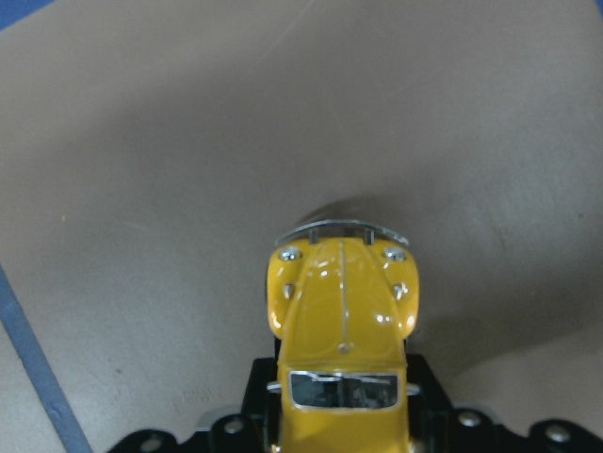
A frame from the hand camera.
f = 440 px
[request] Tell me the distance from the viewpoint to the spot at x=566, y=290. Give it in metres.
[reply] Approx. 0.151 m
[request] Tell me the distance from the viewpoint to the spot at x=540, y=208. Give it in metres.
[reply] Approx. 0.150 m
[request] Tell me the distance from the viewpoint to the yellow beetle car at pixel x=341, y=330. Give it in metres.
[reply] Approx. 0.121 m
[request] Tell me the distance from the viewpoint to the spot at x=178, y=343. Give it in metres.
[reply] Approx. 0.163 m
